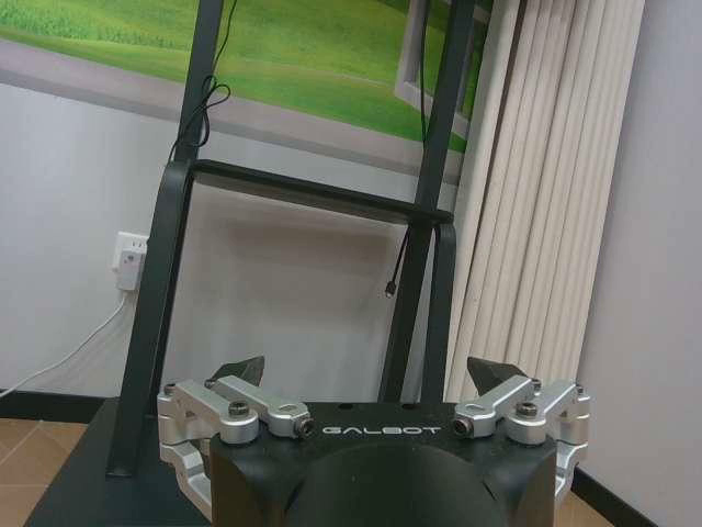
Question: i need the depth for the black metal stand at x=295, y=187
Answer: 70.7 centimeters

Question: what is distance of the spot at x=666, y=424 to the camera
Answer: 86.4 centimeters

Question: What's the z-distance of the spot at x=538, y=209 from the camera?
Answer: 99.1 centimeters

Question: At what distance from the camera does the spot at x=314, y=323 appear?
Answer: 104.3 centimeters

